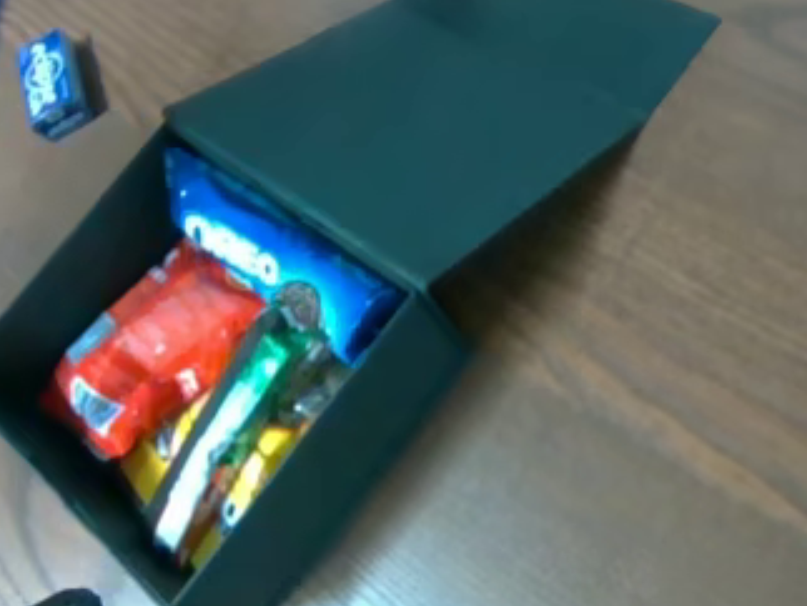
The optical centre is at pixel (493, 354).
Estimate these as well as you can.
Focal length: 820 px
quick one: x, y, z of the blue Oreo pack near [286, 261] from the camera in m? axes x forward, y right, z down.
(0.399, -0.102, -0.045)
